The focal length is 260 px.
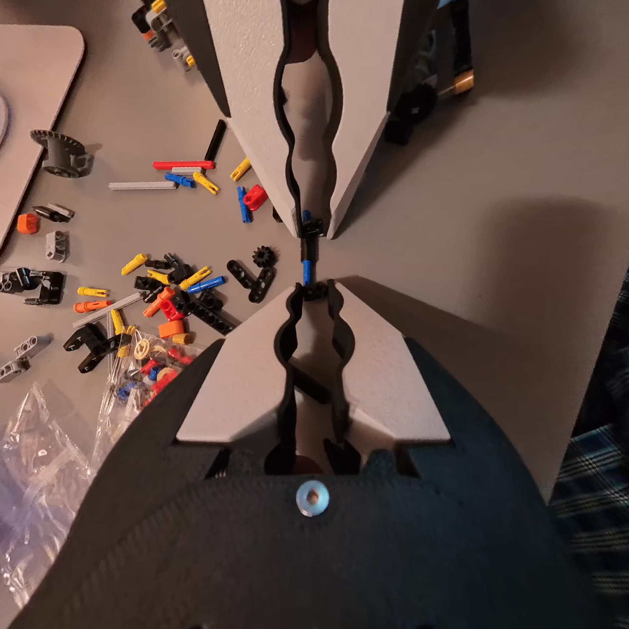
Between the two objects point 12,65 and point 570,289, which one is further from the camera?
point 12,65

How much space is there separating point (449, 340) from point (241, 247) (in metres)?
0.13

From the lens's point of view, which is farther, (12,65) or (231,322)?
(12,65)

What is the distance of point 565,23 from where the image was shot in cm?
14.8

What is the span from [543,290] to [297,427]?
0.14m

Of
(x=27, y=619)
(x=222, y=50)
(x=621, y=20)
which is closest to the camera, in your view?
(x=27, y=619)

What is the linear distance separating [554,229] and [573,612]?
0.15m

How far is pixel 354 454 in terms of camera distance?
0.14 meters

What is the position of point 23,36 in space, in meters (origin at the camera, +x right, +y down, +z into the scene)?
(-0.266, -0.254, 0.241)

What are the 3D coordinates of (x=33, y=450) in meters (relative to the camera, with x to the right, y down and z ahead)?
(-0.182, 0.088, 0.171)

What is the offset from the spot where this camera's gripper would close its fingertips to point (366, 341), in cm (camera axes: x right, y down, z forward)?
(1.8, 2.5, -5.9)

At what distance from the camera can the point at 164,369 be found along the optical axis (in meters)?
0.16

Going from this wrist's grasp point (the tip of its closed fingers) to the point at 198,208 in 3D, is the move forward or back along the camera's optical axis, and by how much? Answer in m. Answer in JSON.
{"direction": "forward", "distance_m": 0.029}

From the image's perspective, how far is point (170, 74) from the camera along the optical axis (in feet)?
0.67

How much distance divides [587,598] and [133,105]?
18.92 inches

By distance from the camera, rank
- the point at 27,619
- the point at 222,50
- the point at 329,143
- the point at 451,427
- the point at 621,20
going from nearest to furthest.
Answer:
1. the point at 27,619
2. the point at 451,427
3. the point at 222,50
4. the point at 329,143
5. the point at 621,20

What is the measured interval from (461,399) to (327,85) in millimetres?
205

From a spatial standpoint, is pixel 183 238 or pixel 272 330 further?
pixel 183 238

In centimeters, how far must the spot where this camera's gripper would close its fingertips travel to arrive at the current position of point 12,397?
23.0

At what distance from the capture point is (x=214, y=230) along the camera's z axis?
0.17m

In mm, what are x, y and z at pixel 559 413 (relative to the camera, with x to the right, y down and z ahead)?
(114, 46, 123)

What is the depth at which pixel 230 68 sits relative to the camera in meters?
0.10

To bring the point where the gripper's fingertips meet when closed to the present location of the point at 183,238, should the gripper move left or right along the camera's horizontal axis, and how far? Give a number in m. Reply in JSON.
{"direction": "left", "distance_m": 0.089}

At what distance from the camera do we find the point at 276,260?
0.16 metres

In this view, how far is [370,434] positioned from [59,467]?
205 mm

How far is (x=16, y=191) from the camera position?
213mm

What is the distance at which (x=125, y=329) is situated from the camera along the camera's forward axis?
0.576 feet
